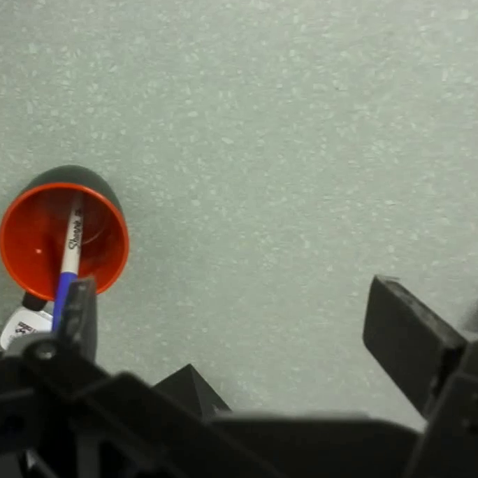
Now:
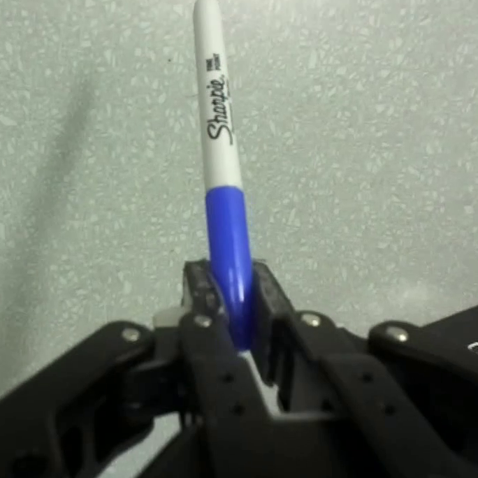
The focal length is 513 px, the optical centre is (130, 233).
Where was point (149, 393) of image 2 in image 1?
on the gripper
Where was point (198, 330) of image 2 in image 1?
on the gripper
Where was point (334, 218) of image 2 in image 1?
[463, 187]
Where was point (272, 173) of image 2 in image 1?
[414, 158]
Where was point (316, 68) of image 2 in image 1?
[448, 81]
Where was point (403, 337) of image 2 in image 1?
on the gripper
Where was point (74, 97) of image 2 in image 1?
[272, 121]
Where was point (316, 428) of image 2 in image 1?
on the gripper
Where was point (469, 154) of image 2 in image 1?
out of view
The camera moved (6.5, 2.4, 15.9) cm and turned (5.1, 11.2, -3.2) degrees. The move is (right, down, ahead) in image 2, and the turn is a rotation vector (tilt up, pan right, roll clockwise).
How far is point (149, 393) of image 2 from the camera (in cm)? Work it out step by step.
In image 1: it moves with the camera, so can't triangulate
Estimated depth ≈ 12.1 cm
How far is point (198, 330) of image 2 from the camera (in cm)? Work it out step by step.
In image 1: it moves with the camera, so can't triangulate
Estimated depth ≈ 12.3 cm
